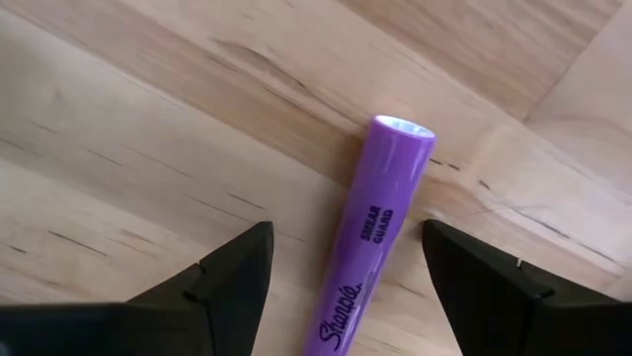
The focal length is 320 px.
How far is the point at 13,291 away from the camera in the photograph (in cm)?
11.5

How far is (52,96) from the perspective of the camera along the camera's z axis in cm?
8.8

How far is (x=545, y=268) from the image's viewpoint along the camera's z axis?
0.387ft

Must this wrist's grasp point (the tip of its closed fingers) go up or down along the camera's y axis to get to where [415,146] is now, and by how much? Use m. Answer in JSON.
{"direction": "up", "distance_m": 0.026}

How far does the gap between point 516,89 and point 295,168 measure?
2.68 inches

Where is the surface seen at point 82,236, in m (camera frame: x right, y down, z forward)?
(-0.081, 0.020, 0.107)

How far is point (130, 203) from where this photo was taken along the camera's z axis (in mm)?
102

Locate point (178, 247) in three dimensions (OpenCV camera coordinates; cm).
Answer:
(-4.9, 2.4, 11.0)

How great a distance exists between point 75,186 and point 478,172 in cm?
12.7

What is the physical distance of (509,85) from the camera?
0.090 metres

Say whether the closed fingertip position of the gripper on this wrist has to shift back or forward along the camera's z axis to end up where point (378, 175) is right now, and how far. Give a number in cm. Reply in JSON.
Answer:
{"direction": "back", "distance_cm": 2.3}

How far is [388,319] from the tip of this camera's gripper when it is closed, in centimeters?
4.5

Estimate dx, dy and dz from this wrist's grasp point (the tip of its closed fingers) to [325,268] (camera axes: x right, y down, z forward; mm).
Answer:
(-9, 14, 6)

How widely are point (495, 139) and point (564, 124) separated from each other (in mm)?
21

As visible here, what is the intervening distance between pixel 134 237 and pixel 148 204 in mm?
15

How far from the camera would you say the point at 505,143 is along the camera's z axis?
0.319 ft

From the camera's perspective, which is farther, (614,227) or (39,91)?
(614,227)

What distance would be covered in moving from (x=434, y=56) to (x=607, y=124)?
2.31 inches

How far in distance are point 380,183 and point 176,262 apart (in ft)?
0.254

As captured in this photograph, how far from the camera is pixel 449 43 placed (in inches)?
3.35

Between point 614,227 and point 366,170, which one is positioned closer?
point 366,170

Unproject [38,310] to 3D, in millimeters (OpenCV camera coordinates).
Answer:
(-31, 15, 35)

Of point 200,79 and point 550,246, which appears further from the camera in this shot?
point 550,246

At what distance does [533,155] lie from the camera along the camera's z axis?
9.9 cm

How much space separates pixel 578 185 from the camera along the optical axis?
104 mm
